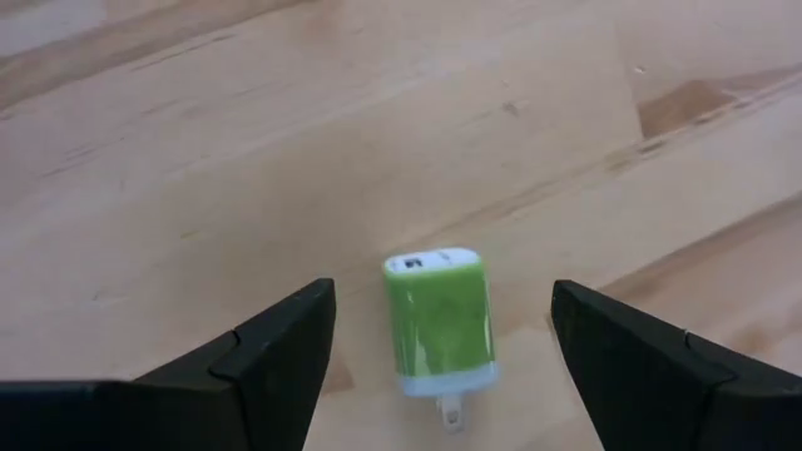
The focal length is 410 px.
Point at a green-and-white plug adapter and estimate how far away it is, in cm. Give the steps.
Position in the image: (437, 318)
Endpoints: (394, 346), (491, 334)
Size in the image = √((491 - 394)² + (346 - 334)²) = 98 px
Actual size ≈ 2.7 cm
Distance from the camera = focal length × actual size / size in the image = 410 × 2.7 / 98 = 11.3 cm
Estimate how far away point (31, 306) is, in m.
0.112
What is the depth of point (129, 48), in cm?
10.9
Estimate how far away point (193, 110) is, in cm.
11.4
